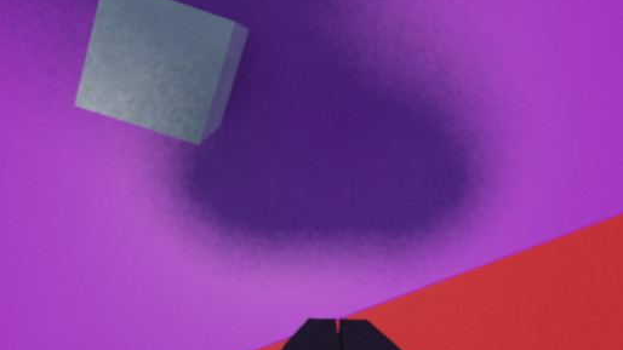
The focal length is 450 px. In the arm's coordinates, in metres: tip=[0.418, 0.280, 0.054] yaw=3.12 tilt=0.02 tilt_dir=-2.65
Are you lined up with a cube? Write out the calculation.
Cube: at (159, 63)
Where the gripper would land: (323, 247)
Offset right in the picture ≈ -0.047 m
Offset up in the picture ≈ 0.066 m
Picture right, in the arm's axes = (cos(yaw), sin(yaw)) = (cos(3.12), sin(3.12)) = (-1.000, 0.022)
Picture up, in the arm's axes = (-sin(yaw), cos(yaw)) = (-0.022, -1.000)
Move = offset right × picture right + offset up × picture up = -0.047 × (-1.000, 0.022) + 0.066 × (-0.022, -1.000) = (0.046, -0.067) m
Goal = tip + move = (0.418, 0.280) + (0.046, -0.067) = (0.464, 0.213) m
Length of the move = √(0.046² + (-0.067)²) = 0.081 m
Lined up (within 0.02 m)? 0.081 ≥ 0.02, so no
